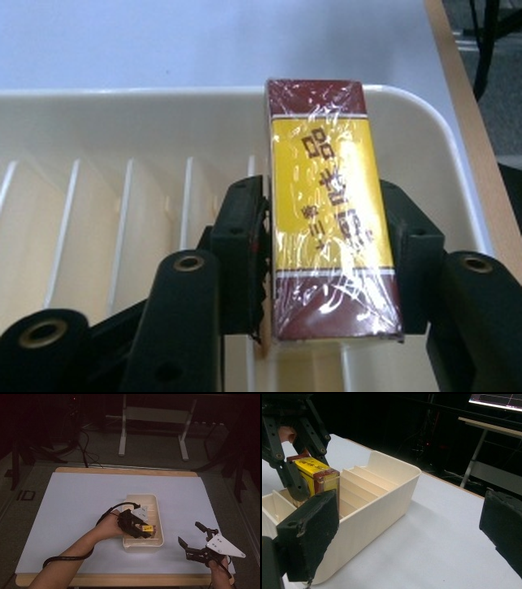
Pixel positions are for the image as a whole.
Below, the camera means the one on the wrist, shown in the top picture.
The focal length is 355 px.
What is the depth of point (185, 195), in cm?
14.9
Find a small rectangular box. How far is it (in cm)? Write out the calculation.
Position in the image: (333, 209)
Endpoints: (273, 211), (383, 208)
Apparent size = √((383 - 273)² + (211 - 208)²) = 110 px
Physical size ≈ 2.0 cm
Depth = focal length · physical size / apparent size = 355 · 2.0 / 110 = 6.5 cm
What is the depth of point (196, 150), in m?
0.15
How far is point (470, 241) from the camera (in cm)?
10.6
